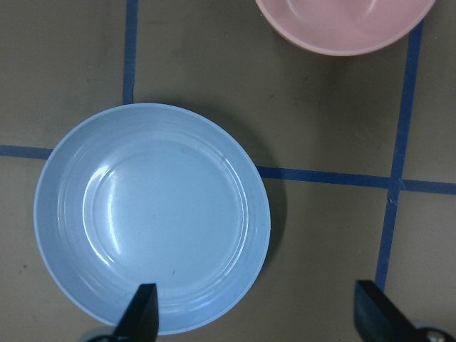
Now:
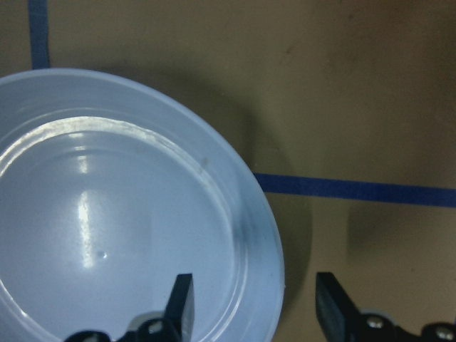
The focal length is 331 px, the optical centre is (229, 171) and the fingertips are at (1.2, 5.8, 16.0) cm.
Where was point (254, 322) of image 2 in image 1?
[252, 256]
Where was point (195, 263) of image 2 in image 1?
[215, 222]
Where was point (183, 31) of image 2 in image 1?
[213, 84]
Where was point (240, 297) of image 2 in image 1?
[243, 244]
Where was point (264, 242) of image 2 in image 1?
[258, 205]
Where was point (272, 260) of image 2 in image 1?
[263, 216]
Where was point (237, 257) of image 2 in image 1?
[241, 217]
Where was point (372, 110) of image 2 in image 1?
[319, 129]
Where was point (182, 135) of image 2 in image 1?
[212, 141]
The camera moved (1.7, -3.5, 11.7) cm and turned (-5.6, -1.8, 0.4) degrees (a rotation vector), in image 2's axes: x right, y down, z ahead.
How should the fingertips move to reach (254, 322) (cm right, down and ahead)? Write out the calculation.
In image 1: (252, 256)
Lens distortion: small
Without the rotation = (252, 256) rotated by (5.6, 1.8, -0.4) degrees = (262, 222)
Disparity in y = 222 − 322 = -100 px
Pixels from centre = 222 − 171 = 51 px
Depth = (focal length × move down − pixels from centre × move ahead) ÷ disparity = (331 × (-3.5) − 51 × 11.7) ÷ (-100) = (-1158.5 − 596.7) ÷ (-100) = -1755.2 ÷ (-100) = 17.6 cm
Right of the camera = (x − centre x) × depth ÷ focal length = (254 − 229) × 17.6 ÷ 331 = 1.3 cm
Down from the camera = (y − centre y) × depth ÷ focal length = (322 − 171) × 17.6 ÷ 331 = 8.0 cm
From the fingertips = (right, down, depth) − fingertips = (1.3, 8.0, 17.6) − (1.2, 5.8, 16.0) = (0.1, 2.2, 1.6) cm
Between the fingers? no
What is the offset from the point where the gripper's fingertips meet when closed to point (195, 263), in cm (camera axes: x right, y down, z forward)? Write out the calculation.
In image 1: (215, 222)
Lens distortion: small
Without the rotation = (215, 222) rotated by (5.6, 1.8, -0.4) degrees = (226, 189)
Disparity in y = 189 − 263 = -74 px
Pixels from centre = 189 − 171 = 18 px
Depth = (focal length × move down − pixels from centre × move ahead) ÷ disparity = (331 × (-3.5) − 18 × 11.7) ÷ (-74) = (-1158.5 − 210.6) ÷ (-74) = -1369.1 ÷ (-74) = 18.5 cm
Right of the camera = (x − centre x) × depth ÷ focal length = (195 − 229) × 18.5 ÷ 331 = -1.9 cm
Down from the camera = (y − centre y) × depth ÷ focal length = (263 − 171) × 18.5 ÷ 331 = 5.1 cm
From the fingertips = (right, down, depth) − fingertips = (-1.9, 5.1, 18.5) − (1.2, 5.8, 16.0) = (-3.1, -0.7, 2.5) cm
Between the fingers? no
